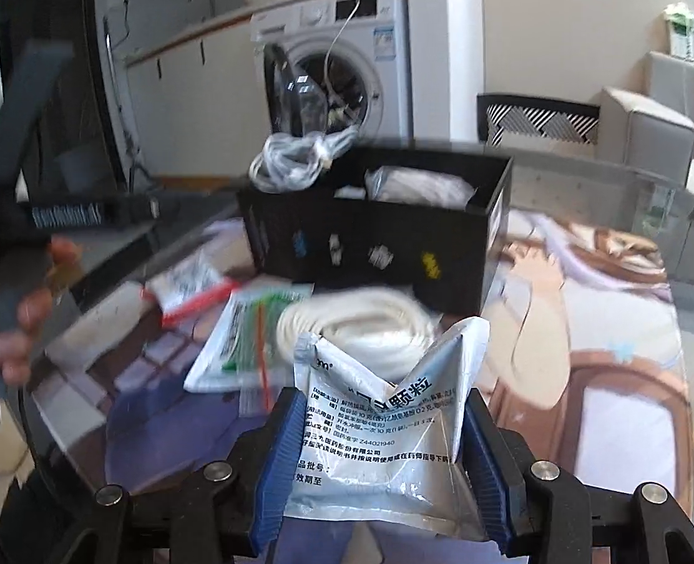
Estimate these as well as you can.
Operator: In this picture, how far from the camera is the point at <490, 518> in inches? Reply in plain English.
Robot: The point at <490, 518> lies at roughly 2.6 in from the camera.
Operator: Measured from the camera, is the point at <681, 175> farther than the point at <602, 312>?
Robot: Yes
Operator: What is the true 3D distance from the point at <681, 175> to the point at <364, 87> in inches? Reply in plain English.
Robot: Between the point at <681, 175> and the point at <364, 87>, the distance is 38.7 in.
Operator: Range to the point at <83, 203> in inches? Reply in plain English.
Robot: In camera coordinates, the point at <83, 203> has a depth of 5.5 in.
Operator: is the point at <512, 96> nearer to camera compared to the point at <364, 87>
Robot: No
